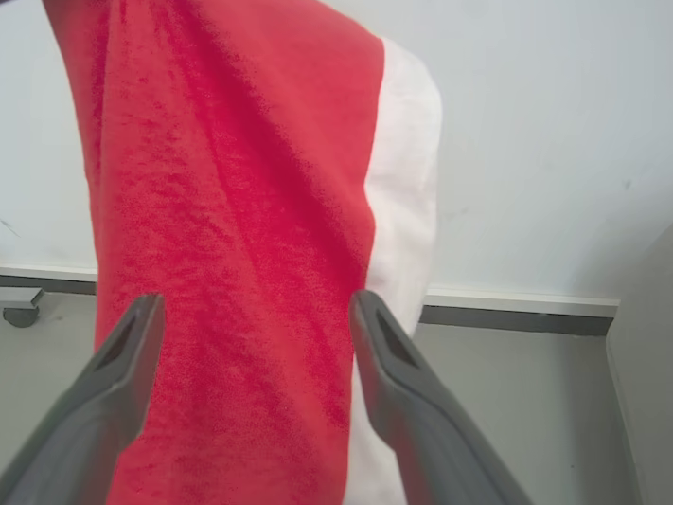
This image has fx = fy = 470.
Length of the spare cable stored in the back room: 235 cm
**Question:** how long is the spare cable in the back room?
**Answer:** 235 cm

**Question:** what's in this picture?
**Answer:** A red and white piece of fabric hangs in front of a gripper's two grey fingers, with a pale wall and grey floor behind it.

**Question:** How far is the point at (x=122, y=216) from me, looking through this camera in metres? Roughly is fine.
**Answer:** 0.14

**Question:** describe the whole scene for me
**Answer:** A piece of soft cloth, mostly red with a white part along its right side, hangs down in front of the camera between two dark grey gripper fingers. Behind it are a pale wall with a dark strip along its base and a plain grey floor. A small caster wheel shows at the left edge, and a pale surface comes in at the right.

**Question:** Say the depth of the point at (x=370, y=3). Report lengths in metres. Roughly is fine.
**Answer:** 0.53

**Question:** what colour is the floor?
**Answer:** The floor is grey.

